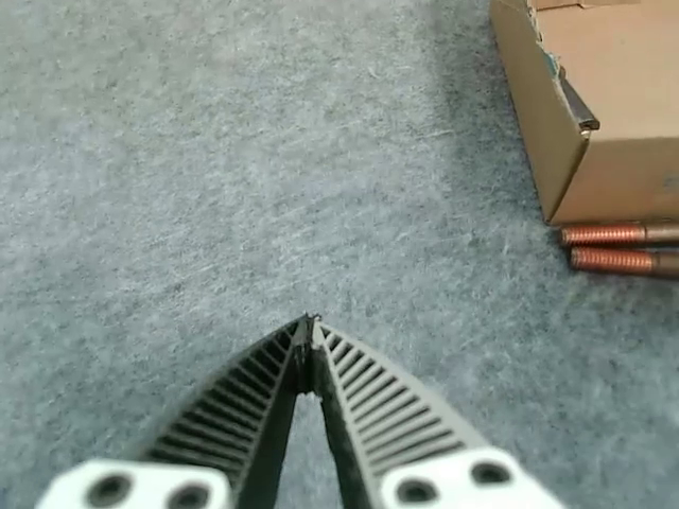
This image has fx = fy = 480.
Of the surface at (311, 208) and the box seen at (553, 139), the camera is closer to the box seen at (553, 139).
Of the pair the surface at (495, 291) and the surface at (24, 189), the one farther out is the surface at (24, 189).
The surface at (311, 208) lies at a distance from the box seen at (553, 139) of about 0.105m.
